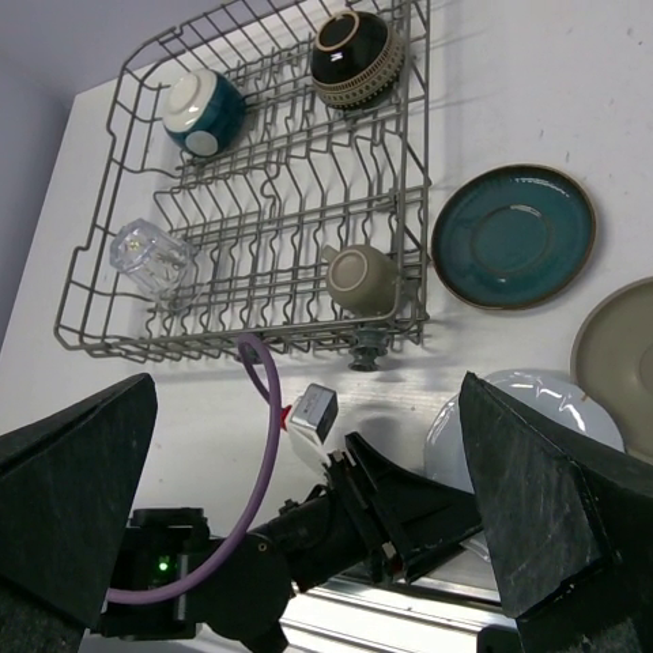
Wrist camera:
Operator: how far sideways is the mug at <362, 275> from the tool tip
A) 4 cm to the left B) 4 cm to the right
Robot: B
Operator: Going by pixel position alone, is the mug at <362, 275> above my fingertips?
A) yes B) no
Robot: A
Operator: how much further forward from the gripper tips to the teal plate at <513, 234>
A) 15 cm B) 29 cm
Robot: B
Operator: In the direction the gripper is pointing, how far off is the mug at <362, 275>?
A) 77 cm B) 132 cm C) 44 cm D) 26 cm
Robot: D
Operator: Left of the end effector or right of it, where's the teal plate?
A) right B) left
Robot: A
